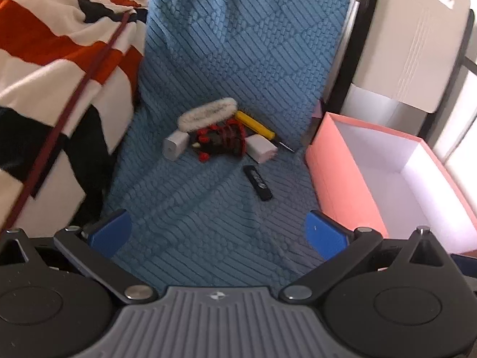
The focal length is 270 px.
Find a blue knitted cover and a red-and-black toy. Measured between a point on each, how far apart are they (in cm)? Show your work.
Blue knitted cover: pixel (248, 5), depth ≈ 44.2 cm
Red-and-black toy: pixel (226, 138), depth ≈ 52.7 cm
Offset across the image ≈ 24.5 cm
Depth offset = 52.7 − 44.2 = 8.5 cm
Straight-line distance = √(offset across the image² + depth offset²) = √(24.5² + 8.5²) = 25.9 cm
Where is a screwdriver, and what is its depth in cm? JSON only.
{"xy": [254, 125], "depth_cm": 57.8}
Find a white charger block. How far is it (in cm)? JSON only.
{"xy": [260, 148], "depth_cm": 54.8}
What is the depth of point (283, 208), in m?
0.477
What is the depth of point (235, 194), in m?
0.481
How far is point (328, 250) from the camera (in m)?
0.110
